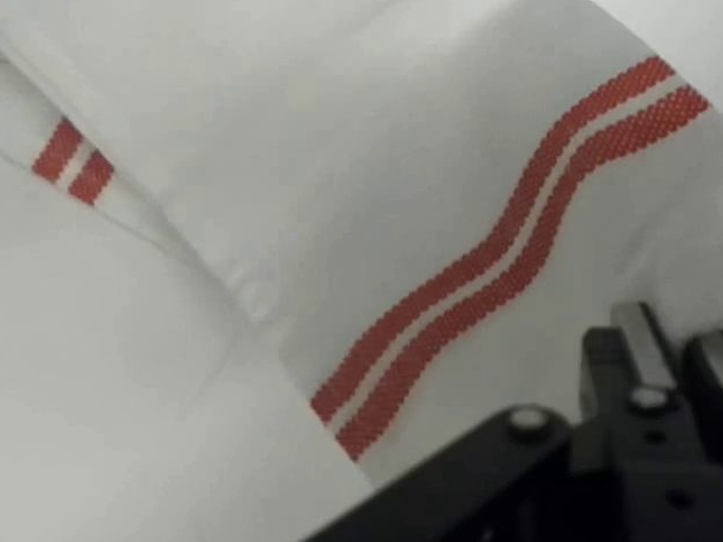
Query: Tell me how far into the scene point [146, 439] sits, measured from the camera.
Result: 349 millimetres
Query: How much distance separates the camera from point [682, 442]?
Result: 113 millimetres
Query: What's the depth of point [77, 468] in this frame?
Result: 353 millimetres
